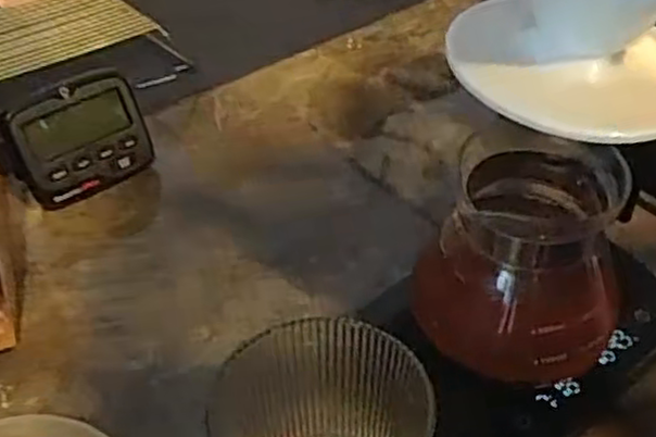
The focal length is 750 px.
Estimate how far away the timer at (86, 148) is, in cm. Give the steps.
Opposite edges: (12, 165), (140, 111)
True size ≈ 8.8 cm
Size in pixels = √((140 - 12)² + (165 - 111)²) = 139 px
Distance = focal length × true size / size in pixels = 750 × 8.8 / 139 = 47.5 cm
